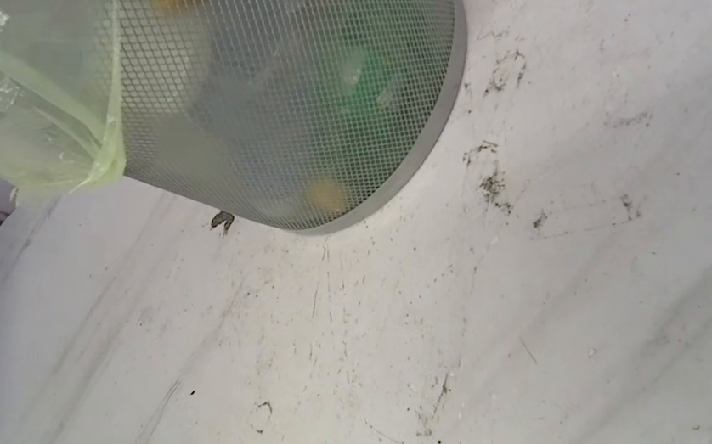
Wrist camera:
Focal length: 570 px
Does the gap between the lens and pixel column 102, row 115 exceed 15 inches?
no
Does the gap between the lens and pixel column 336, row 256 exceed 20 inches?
no
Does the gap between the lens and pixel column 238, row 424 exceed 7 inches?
yes
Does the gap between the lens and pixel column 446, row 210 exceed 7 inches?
yes
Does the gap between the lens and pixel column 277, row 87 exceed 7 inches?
yes
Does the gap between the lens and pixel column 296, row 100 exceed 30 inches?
no
